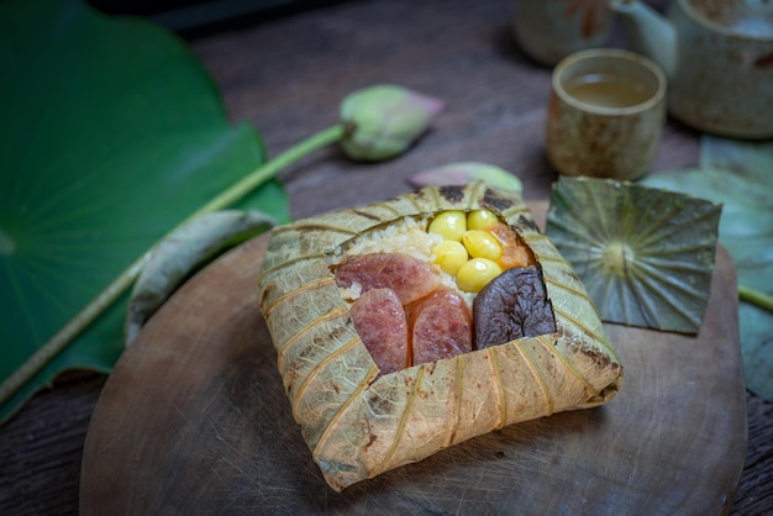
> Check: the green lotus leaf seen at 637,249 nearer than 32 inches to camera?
yes
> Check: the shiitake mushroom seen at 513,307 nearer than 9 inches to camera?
no
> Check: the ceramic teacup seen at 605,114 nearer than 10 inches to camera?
no
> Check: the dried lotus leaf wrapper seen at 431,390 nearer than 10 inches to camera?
no
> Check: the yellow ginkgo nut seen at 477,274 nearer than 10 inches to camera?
no
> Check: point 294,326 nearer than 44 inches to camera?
yes
